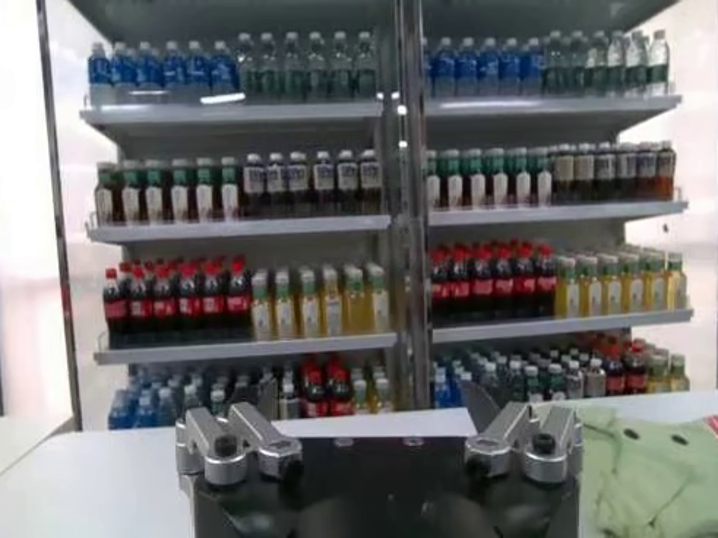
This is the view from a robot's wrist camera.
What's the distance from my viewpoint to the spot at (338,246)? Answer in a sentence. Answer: The range from the camera to the spot at (338,246) is 1.75 m.
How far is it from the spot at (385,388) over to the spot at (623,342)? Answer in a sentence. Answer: A straight line from the spot at (385,388) to the spot at (623,342) would be 0.85 m long.
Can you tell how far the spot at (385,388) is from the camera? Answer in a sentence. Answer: Seen from the camera, the spot at (385,388) lies at a depth of 1.47 m.
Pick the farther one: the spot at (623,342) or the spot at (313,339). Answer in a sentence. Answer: Between the spot at (623,342) and the spot at (313,339), the object deeper in the scene is the spot at (623,342).
